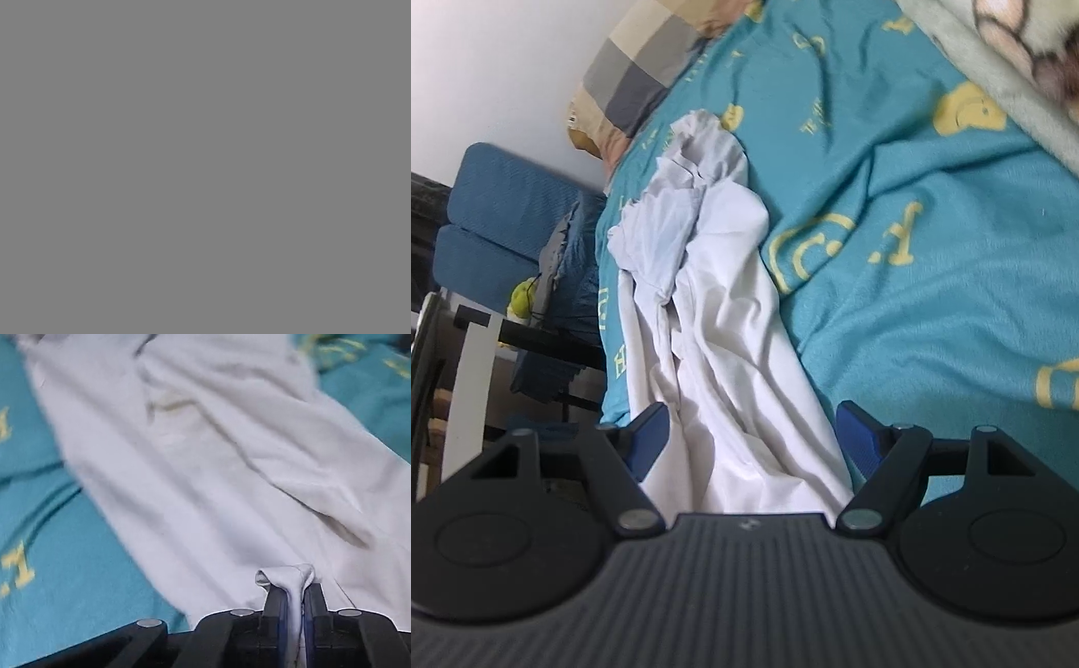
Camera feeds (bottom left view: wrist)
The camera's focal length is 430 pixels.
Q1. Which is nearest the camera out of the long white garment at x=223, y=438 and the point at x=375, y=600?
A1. The point at x=375, y=600, I think.

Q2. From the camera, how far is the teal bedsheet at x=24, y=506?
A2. I'd say 35.8 centimeters.

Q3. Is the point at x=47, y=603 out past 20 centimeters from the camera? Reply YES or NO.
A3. YES

